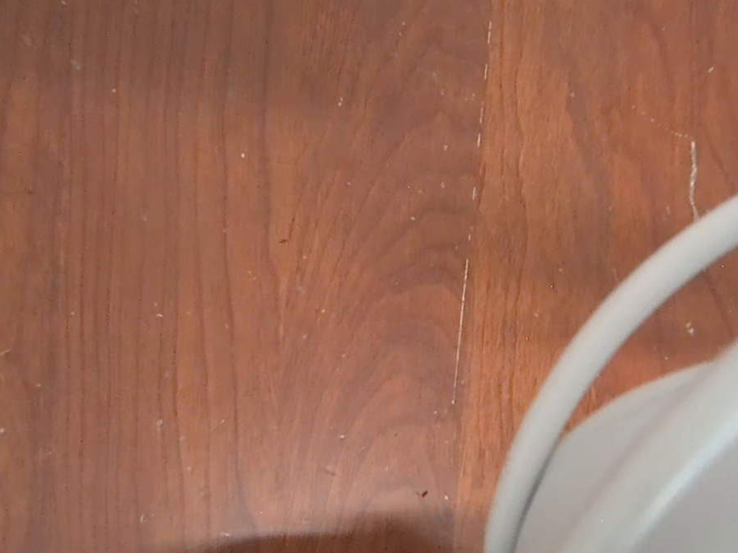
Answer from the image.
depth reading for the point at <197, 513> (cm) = 21.2
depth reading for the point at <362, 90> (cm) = 20.5
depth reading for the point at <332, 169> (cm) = 20.6
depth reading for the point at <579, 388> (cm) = 7.9
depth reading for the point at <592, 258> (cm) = 21.4
